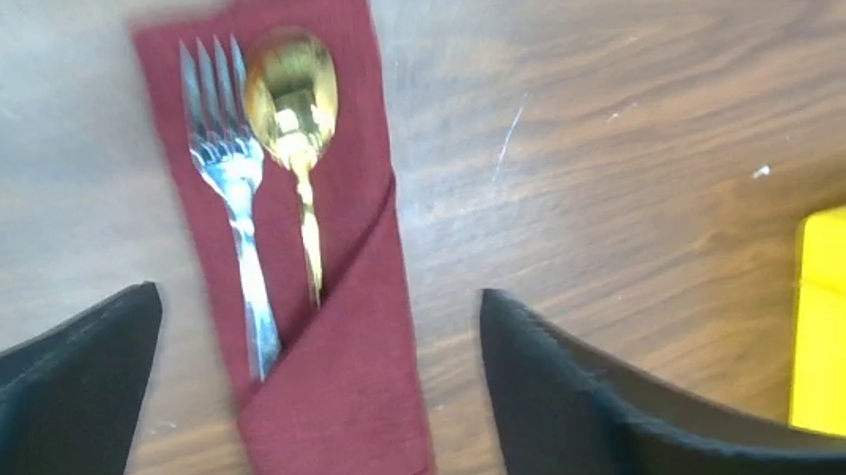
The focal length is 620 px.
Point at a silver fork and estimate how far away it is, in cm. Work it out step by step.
Location: (226, 153)
Opposite edges: (204, 46), (271, 366)
Size in the image = √((271 - 204)² + (366 - 46)²) = 327 px
Real size ≈ 14.7 cm
Distance = focal length × real size / size in the image = 620 × 14.7 / 327 = 27.9 cm
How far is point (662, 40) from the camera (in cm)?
31.5
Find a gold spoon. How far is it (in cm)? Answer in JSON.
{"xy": [289, 67], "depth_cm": 27.0}
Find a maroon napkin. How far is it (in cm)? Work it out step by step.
Location: (335, 423)
Opposite edges: (207, 283), (398, 234)
Size in the image = √((398 - 207)² + (283 - 234)²) = 197 px
Real size ≈ 9.0 cm
Distance = focal length × real size / size in the image = 620 × 9.0 / 197 = 28.3 cm
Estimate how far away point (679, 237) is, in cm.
34.4
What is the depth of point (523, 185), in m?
0.315
